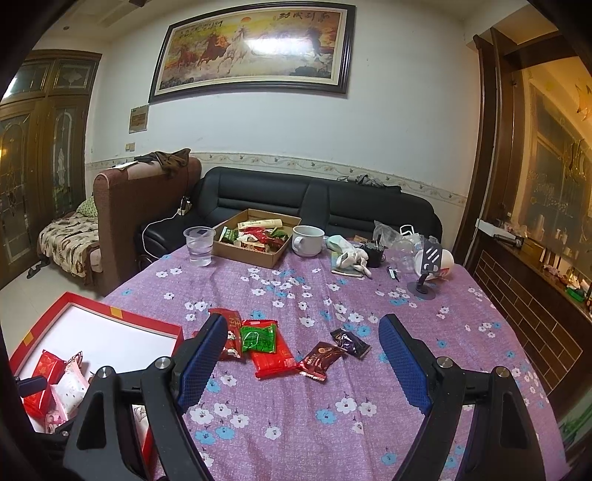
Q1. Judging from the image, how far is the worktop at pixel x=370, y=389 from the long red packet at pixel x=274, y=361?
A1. about 13.6 cm

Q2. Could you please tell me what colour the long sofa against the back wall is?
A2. The long sofa is black.

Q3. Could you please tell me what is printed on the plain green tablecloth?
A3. It's purple, with flowers printed on it.

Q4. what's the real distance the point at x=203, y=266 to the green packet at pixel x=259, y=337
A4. about 26.9 cm

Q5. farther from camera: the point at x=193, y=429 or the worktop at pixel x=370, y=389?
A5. the worktop at pixel x=370, y=389

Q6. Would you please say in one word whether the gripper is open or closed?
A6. Open

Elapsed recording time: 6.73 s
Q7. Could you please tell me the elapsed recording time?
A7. 6.73 s

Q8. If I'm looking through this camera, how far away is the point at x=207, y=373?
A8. about 8.0 cm

